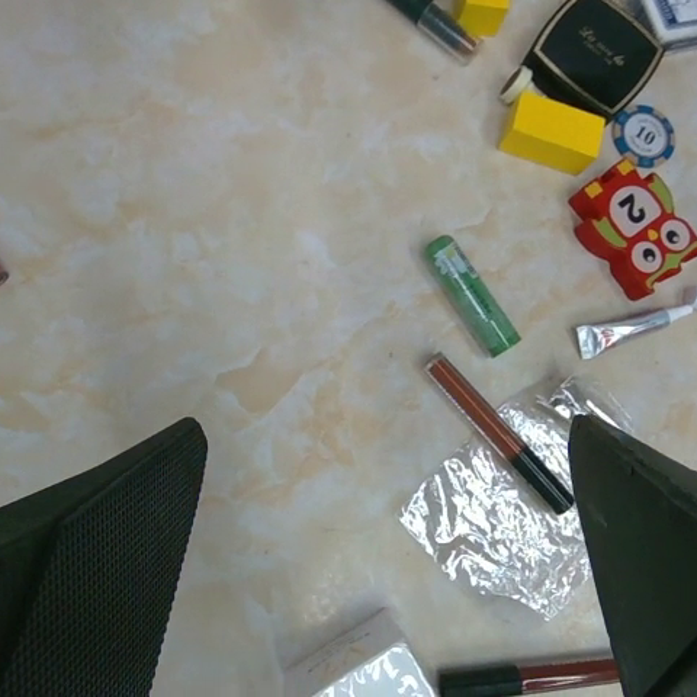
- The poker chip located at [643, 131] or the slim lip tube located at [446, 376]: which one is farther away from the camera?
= poker chip
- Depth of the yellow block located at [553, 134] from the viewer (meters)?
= 0.340
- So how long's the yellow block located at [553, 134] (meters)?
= 0.053
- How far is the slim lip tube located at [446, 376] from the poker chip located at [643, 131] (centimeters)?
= 19.7
